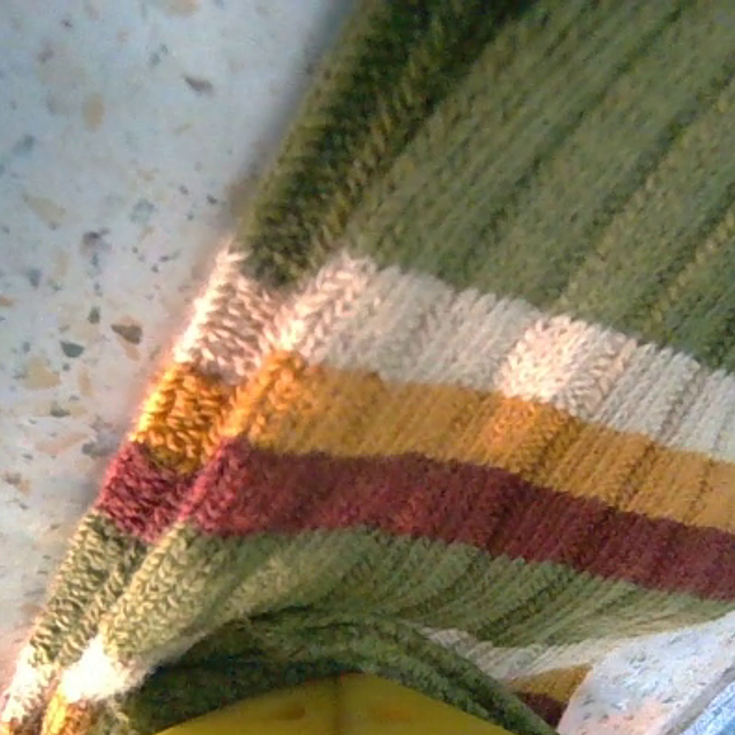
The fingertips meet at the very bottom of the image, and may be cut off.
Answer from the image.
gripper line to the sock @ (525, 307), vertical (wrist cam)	5 centimeters up
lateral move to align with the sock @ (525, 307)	2 centimeters right
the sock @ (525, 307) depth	7 centimeters
